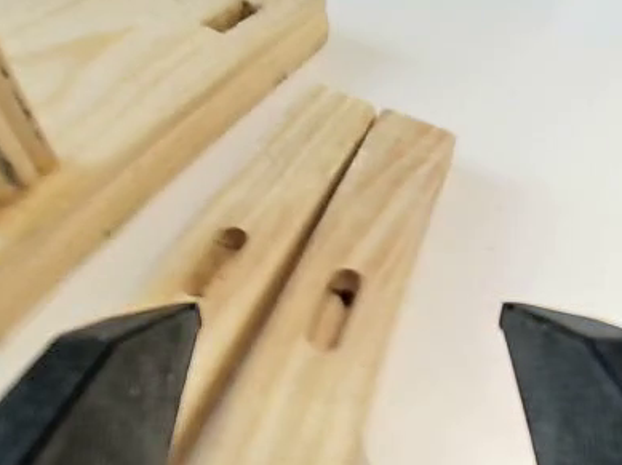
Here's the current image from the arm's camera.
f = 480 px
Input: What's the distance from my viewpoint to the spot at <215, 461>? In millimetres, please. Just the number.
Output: 106
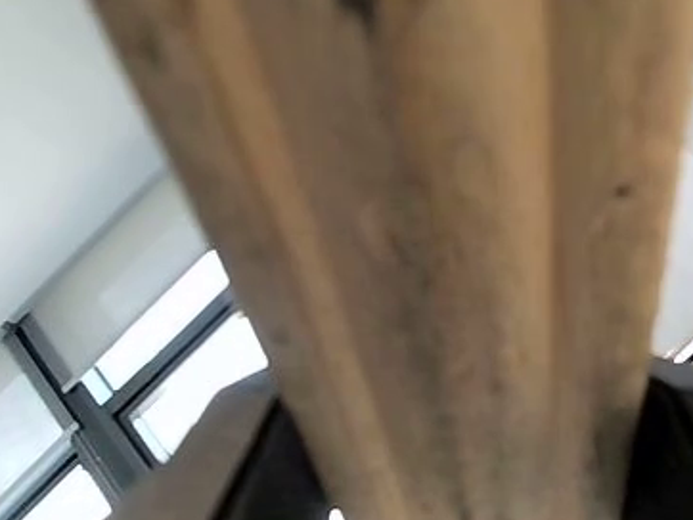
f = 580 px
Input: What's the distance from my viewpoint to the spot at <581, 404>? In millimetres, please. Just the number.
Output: 63
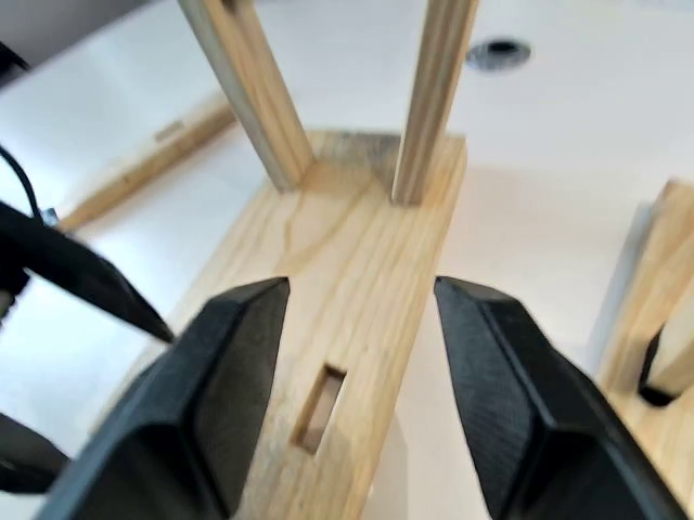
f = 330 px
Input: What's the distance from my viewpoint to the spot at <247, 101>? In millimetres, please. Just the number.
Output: 194
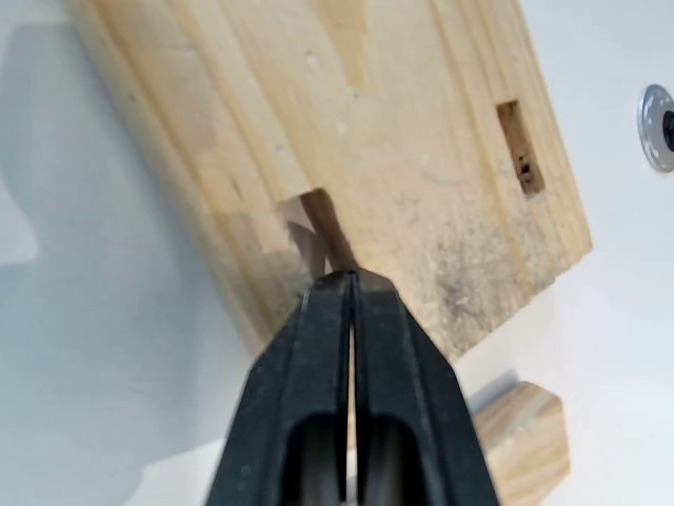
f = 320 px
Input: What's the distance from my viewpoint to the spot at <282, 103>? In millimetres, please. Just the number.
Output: 92
